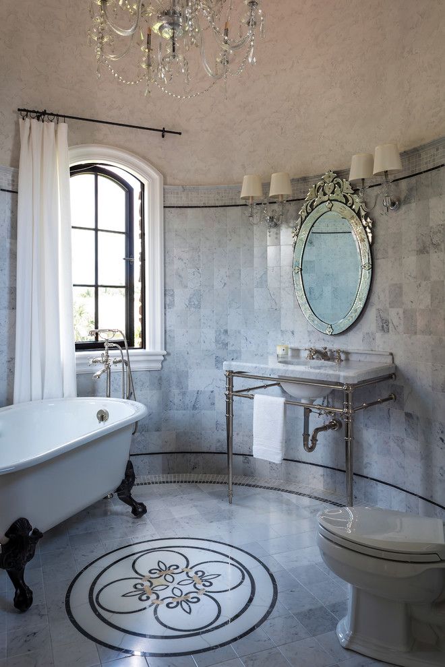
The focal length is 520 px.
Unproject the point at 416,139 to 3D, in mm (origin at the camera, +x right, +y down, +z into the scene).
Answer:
(1094, -1098, 2916)

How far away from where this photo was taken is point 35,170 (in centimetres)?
330

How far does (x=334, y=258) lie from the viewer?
3383 mm

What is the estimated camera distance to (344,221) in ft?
10.8

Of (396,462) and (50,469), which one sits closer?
(50,469)

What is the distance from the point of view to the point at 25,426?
10.1 feet

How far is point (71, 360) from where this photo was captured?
3.40 m

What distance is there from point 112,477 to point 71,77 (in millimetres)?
2658

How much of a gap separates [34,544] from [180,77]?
317 centimetres

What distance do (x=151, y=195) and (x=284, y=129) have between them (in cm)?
105

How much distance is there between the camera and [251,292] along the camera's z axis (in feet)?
12.4

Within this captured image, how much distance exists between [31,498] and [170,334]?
5.69 feet

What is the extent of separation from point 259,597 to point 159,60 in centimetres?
229

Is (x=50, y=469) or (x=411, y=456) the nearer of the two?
(x=50, y=469)

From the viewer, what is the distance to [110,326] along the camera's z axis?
385cm

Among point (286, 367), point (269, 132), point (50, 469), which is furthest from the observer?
point (269, 132)

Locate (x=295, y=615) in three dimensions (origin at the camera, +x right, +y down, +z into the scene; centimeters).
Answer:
(30, 115, 211)

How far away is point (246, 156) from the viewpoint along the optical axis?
3.77m

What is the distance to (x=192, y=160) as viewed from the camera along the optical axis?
12.5ft

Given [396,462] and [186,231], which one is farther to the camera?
[186,231]

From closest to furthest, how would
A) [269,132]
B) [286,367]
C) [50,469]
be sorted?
[50,469], [286,367], [269,132]

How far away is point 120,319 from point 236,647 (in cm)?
247

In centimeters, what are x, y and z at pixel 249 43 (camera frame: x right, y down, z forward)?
(18, -199, 354)
